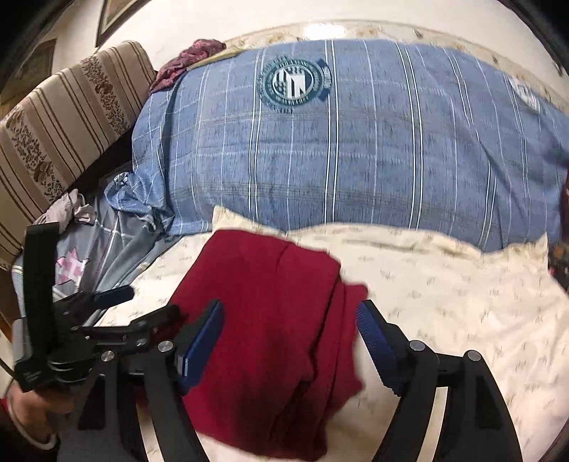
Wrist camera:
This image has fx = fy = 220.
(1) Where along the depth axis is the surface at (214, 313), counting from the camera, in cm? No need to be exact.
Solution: 10 cm.
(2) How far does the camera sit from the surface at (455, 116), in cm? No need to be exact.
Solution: 28 cm.
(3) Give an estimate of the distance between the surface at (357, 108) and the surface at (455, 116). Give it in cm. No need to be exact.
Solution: 20 cm.
